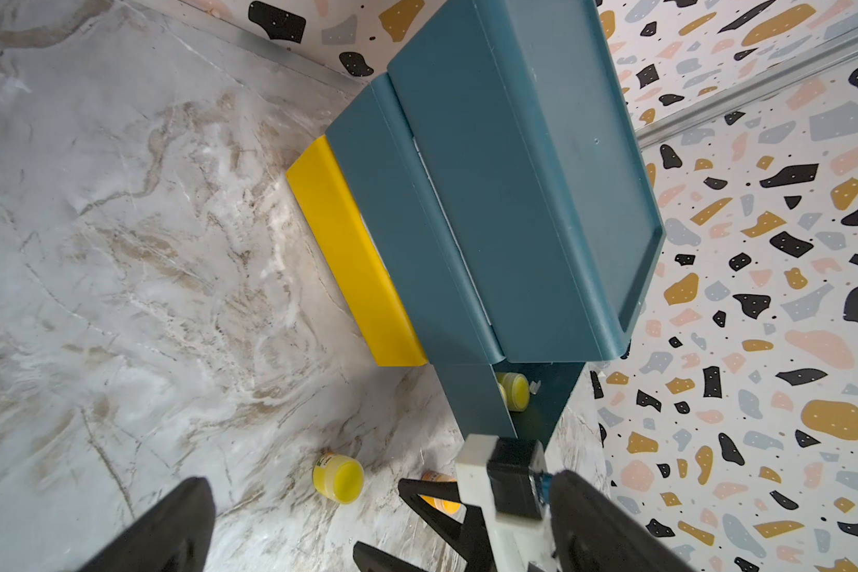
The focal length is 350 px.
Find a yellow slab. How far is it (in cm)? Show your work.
Location: (318, 184)
Edges: (303, 152), (403, 366)
Apparent span = √((403 − 303)² + (366 − 152)²) = 236 px
Physical span ≈ 19.8 cm
Distance = focal length × physical span ÷ apparent span = 350 × 19.8 ÷ 236 = 29.4 cm
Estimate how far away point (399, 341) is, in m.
0.317
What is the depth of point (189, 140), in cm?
28.7
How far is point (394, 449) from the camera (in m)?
0.367
